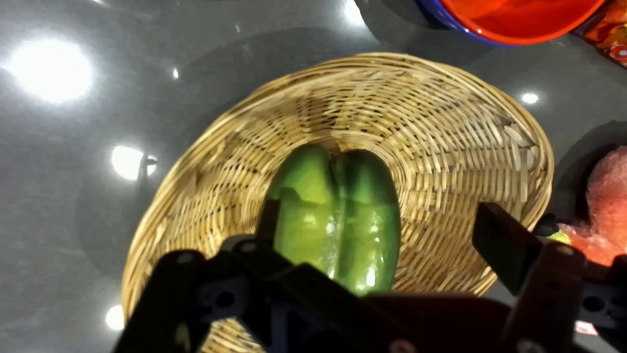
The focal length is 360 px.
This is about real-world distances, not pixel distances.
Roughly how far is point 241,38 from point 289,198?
0.358 ft

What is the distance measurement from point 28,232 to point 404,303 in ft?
0.738

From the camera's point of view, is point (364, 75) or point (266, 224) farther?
point (364, 75)

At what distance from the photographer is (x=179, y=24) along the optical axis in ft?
0.676

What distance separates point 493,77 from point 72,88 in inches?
10.90

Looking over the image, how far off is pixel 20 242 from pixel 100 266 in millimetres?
44

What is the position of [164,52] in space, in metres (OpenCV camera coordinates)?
(-0.087, -0.072, 0.208)

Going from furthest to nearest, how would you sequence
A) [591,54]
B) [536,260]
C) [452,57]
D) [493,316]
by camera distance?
[591,54], [452,57], [536,260], [493,316]

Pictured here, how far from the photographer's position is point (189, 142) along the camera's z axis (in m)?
0.223

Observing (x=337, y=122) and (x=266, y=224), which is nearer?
(x=266, y=224)

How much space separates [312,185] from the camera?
0.172m

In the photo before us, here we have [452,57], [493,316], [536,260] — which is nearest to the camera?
[493,316]

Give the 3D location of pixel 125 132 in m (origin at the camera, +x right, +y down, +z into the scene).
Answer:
(-0.112, -0.026, 0.212)

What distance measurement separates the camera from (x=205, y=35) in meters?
0.211

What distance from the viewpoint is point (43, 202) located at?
21.0 cm

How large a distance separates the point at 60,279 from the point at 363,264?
189 mm

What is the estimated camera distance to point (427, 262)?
0.811 ft

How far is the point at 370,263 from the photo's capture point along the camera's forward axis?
170 millimetres

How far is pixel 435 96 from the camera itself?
8.13 inches

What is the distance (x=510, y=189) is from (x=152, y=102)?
0.220 m

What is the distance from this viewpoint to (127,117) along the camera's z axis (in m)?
0.211

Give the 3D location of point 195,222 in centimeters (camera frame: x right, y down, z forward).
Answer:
(-6.9, 2.7, 21.0)

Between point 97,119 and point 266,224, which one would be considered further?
point 97,119
